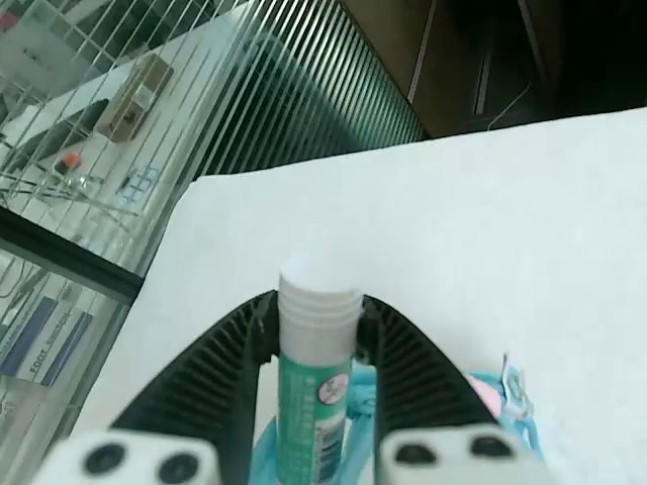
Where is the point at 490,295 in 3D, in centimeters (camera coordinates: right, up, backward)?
(12.7, -4.3, -37.2)

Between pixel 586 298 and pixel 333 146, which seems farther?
pixel 333 146

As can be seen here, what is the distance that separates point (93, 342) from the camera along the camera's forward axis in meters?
0.647

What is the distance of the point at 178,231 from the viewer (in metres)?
0.671

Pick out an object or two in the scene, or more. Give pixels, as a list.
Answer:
- glue stick (314, 388)

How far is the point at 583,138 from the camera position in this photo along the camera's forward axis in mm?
398

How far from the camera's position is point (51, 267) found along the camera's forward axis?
0.597m

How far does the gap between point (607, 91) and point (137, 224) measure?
1223 mm

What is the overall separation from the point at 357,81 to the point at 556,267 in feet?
3.237

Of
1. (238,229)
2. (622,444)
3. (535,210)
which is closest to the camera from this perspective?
(622,444)

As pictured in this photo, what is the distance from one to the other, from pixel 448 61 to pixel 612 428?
156.5cm

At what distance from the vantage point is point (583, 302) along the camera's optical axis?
1.091 ft

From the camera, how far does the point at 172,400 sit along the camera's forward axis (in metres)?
0.089

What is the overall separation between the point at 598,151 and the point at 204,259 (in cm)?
46.3

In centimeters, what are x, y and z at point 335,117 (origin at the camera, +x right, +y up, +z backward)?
(0.1, 31.8, -115.8)

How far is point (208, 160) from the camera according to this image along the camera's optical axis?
0.850m

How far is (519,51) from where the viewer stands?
65.12 inches

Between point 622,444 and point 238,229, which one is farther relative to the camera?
point 238,229
